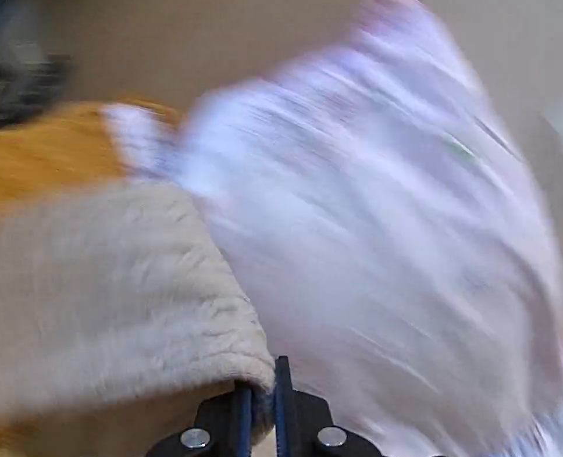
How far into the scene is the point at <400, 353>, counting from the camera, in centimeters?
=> Measured from the camera, the point at <400, 353> is 28.5 centimeters away.
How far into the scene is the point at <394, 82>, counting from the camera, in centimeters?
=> Measured from the camera, the point at <394, 82> is 29.9 centimeters away.
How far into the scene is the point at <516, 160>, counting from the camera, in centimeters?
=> Measured from the camera, the point at <516, 160> is 28.6 centimeters away.
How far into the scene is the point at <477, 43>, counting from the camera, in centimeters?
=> Measured from the camera, the point at <477, 43> is 35.0 centimeters away.
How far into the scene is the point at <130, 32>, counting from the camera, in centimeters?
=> Measured from the camera, the point at <130, 32> is 43.2 centimeters away.
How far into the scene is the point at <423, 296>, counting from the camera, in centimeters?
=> Measured from the camera, the point at <423, 296> is 27.4 centimeters away.
